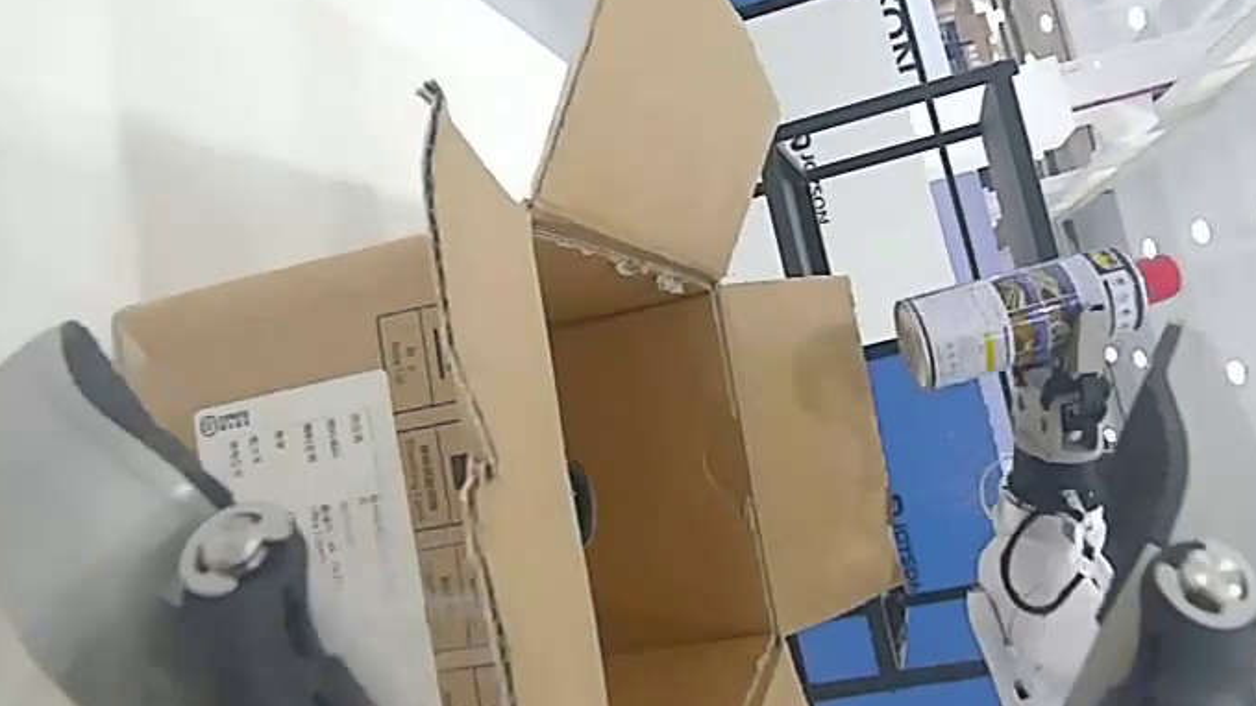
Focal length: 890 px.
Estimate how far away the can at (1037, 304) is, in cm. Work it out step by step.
Actual size ≈ 6.5 cm
Opposite edges: (1027, 266), (1053, 360)
Size in pixels = sqrt((1053 - 1027)^2 + (360 - 266)^2) = 98 px
Distance = focal length * actual size / size in pixels = 890 * 6.5 / 98 = 59.0 cm
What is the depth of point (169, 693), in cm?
7.7
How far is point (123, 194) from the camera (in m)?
0.32
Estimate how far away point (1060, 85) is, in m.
5.36
